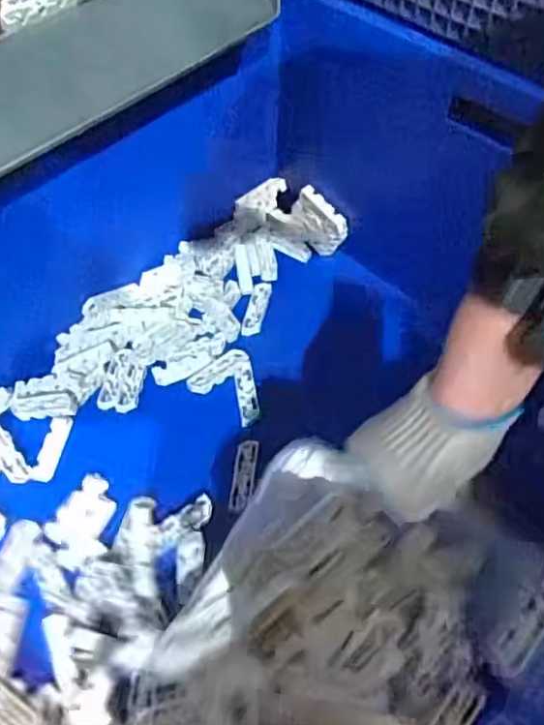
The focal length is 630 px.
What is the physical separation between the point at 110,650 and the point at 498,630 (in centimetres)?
33.4

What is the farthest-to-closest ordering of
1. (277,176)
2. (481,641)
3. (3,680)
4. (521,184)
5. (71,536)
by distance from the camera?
(277,176) → (71,536) → (3,680) → (481,641) → (521,184)

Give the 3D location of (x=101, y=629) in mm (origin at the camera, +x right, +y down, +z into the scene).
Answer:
(-162, 251, 607)

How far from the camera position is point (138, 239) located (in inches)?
31.89

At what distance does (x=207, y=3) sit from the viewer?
592 mm

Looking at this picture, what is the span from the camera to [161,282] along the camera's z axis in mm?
808

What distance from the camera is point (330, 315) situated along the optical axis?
826 millimetres

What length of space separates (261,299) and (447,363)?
44.6 cm

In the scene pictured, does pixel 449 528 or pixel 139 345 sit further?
pixel 139 345

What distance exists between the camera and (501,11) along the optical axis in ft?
1.872

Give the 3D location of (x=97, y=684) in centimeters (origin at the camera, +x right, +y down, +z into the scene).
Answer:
(-13.9, 25.3, 51.2)

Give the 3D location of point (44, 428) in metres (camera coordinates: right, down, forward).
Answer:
(-0.261, 0.075, 0.717)

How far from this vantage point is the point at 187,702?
53.4 cm

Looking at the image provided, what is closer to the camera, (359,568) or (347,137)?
(359,568)

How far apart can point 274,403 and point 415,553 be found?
29.5 centimetres

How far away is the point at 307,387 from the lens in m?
0.806

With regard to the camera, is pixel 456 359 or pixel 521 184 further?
pixel 456 359

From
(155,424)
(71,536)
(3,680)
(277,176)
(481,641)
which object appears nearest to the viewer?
(481,641)

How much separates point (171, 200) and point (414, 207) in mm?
312

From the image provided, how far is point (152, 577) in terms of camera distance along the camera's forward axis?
2.022 ft

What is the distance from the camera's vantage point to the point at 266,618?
21.07 inches

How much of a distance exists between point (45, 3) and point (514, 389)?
487 mm

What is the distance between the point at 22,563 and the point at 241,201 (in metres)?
0.523
